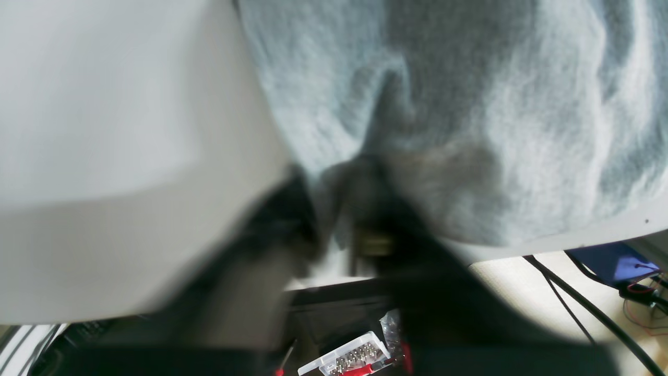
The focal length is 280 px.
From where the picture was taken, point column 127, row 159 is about 119 millimeters away.
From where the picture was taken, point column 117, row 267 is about 140 millimeters away.
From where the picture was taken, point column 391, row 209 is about 90 millimeters away.
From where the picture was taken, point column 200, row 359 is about 42 millimeters away.
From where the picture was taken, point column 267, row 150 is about 116 millimeters away.
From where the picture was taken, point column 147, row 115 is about 112 millimeters away.
